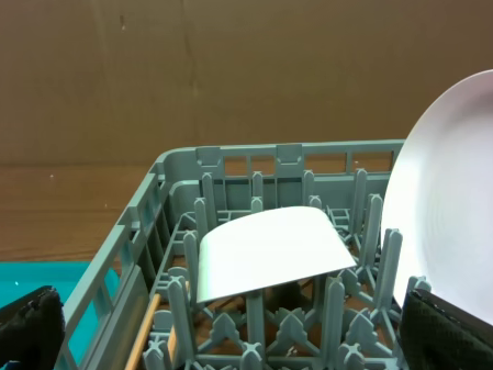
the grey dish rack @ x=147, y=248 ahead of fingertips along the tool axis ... 0.204 meters
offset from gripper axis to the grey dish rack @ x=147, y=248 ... 0.079 meters to the left, then 0.130 meters down
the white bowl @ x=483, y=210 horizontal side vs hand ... Right
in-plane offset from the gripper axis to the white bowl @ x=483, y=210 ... 0.181 meters to the right, then 0.057 meters down
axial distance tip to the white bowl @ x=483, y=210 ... 0.151 meters
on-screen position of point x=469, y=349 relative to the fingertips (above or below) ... Below
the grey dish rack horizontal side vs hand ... Left
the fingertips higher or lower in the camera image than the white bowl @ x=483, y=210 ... Lower
